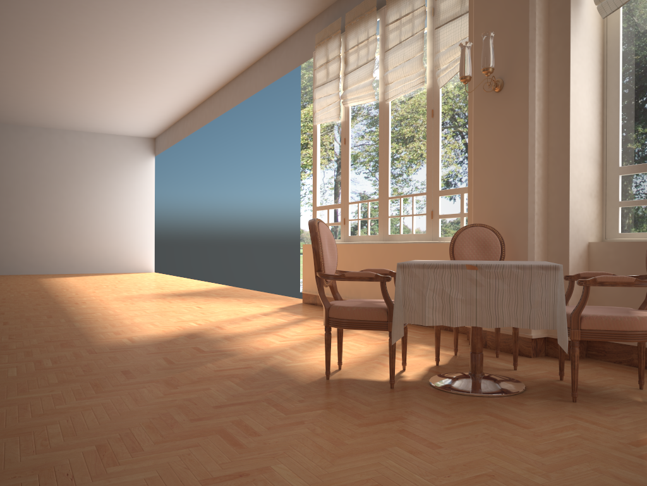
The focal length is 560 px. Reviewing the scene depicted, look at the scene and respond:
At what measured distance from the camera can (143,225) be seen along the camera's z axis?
54.4 ft

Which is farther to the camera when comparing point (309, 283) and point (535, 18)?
point (309, 283)

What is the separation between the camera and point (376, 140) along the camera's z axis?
641 centimetres

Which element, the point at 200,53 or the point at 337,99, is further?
the point at 200,53

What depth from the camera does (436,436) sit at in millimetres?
2238

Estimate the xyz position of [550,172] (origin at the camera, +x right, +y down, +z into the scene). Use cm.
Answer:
(158, -54, 391)

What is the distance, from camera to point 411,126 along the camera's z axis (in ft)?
19.2

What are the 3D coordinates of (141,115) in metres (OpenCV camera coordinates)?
(-4.48, -3.31, 13.83)

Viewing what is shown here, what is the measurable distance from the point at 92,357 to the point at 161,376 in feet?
2.70

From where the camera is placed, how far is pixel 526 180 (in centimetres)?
390

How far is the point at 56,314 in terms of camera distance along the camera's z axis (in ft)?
20.6

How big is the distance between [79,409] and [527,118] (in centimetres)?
330

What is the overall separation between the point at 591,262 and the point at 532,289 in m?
1.48

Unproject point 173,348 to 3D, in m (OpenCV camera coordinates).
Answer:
(-1.12, 0.73, 4.18)

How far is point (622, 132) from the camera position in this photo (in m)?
3.82

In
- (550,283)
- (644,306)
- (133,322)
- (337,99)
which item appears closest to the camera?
(550,283)

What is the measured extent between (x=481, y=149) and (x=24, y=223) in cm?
1421

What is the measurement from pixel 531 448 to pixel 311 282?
17.8 ft

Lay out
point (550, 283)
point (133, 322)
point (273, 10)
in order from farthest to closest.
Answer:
point (273, 10) > point (133, 322) > point (550, 283)

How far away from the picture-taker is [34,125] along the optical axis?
15042 millimetres

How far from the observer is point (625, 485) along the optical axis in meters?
1.78

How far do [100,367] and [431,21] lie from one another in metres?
4.38

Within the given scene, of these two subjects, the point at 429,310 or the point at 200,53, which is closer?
the point at 429,310
